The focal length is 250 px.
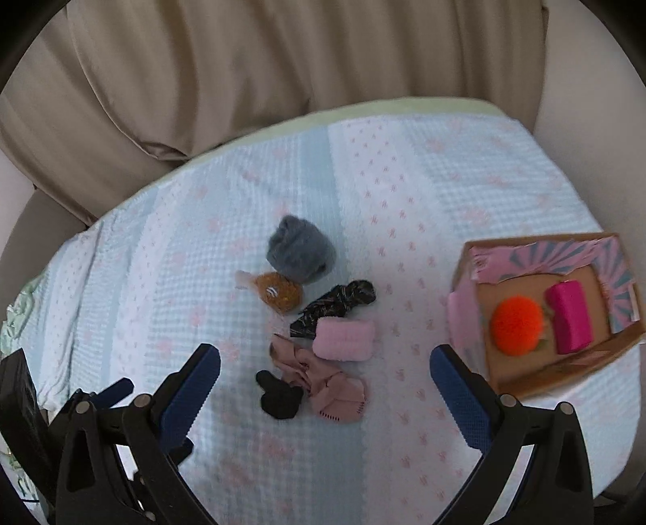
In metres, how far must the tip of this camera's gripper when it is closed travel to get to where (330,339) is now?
0.165

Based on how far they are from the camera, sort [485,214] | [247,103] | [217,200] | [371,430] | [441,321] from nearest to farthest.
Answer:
[371,430] → [441,321] → [485,214] → [217,200] → [247,103]

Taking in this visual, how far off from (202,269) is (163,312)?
0.126 metres

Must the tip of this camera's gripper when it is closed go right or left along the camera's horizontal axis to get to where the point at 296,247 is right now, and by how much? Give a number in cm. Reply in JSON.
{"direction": "left", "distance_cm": 3.7}

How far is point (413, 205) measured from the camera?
15.26 inches

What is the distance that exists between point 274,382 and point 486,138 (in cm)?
63.5

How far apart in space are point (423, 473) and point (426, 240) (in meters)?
0.329

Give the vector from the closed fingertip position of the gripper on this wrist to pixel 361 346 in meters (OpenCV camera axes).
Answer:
(0.045, 0.048, 0.157)

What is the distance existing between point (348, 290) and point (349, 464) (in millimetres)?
230

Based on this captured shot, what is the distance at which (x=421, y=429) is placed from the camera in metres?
0.242

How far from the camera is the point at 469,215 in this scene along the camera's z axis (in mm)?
350

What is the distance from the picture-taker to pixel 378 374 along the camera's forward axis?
291 mm

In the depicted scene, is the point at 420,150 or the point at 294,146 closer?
the point at 420,150

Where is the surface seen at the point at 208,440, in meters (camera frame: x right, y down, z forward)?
(-0.176, 0.254, 0.289)

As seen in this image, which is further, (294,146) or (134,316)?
(294,146)

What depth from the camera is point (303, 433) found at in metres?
0.275

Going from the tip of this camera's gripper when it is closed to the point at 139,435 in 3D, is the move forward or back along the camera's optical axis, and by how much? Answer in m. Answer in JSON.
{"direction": "back", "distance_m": 0.083}

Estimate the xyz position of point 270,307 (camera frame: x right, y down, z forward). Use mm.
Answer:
(-81, 50, 373)

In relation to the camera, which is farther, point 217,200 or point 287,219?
point 217,200

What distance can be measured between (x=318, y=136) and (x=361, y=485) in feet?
2.250

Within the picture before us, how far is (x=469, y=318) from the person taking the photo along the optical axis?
8.93 inches

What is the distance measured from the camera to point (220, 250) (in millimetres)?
453

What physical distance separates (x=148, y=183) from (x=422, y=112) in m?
1.009

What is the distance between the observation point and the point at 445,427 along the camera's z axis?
233mm

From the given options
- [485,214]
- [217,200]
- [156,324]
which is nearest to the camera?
[485,214]

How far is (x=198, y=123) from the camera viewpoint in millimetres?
609

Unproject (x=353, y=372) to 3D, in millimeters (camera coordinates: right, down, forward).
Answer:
(38, 125, 302)
